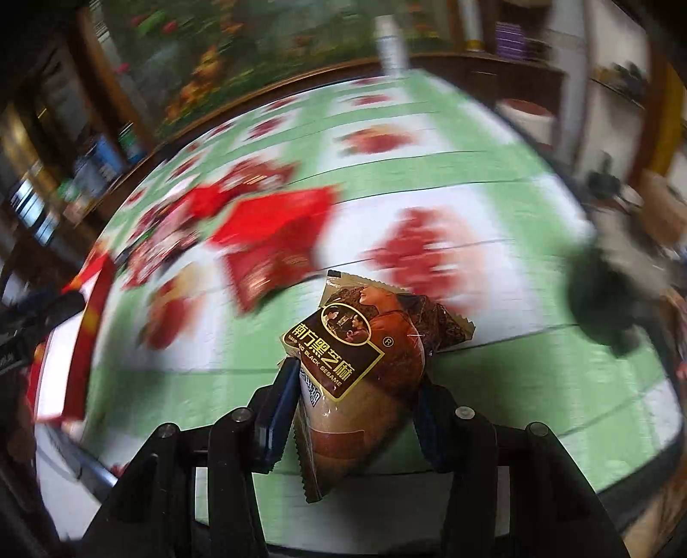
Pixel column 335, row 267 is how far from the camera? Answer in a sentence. The distance from the camera to pixel column 335, row 267 is 0.178 metres.
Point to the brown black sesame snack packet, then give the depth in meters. column 369, row 356, 0.095 metres
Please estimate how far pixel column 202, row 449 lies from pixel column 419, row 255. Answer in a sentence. The direct distance between pixel column 202, row 449 and pixel column 419, row 255 works out to 0.157 metres.
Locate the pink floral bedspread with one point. I can't find the pink floral bedspread in this picture.
